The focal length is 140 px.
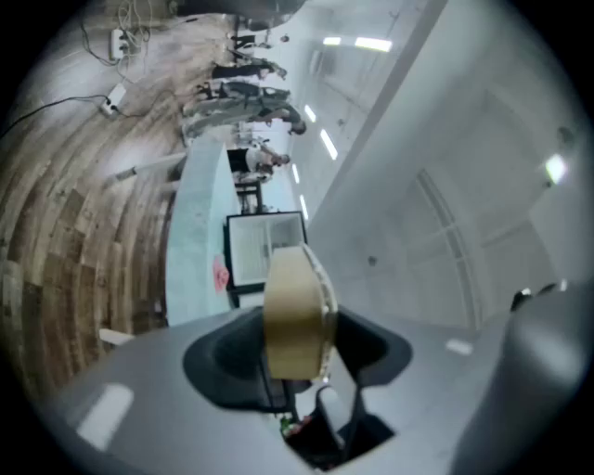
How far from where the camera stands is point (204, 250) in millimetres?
485

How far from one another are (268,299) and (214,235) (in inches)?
24.17

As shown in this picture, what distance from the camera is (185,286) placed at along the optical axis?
41.6cm

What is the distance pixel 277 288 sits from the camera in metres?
0.095

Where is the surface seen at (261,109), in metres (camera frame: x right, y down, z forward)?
(-0.422, -1.467, 1.243)

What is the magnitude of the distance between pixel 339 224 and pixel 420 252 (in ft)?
5.357

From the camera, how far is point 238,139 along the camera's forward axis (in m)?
4.067

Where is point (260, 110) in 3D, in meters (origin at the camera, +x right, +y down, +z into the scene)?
(-0.433, -1.457, 1.247)

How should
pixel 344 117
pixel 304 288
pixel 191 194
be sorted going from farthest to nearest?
pixel 344 117 → pixel 191 194 → pixel 304 288

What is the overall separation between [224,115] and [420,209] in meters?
3.087

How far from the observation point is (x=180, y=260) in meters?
0.445

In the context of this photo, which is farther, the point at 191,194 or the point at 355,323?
the point at 191,194

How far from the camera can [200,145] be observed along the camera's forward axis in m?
0.690

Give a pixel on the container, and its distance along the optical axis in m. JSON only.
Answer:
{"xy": [297, 311], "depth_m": 0.083}

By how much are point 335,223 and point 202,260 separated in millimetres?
2685

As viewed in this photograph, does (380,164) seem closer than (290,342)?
No

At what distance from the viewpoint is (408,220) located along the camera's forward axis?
2.053 metres

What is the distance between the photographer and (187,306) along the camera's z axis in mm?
394
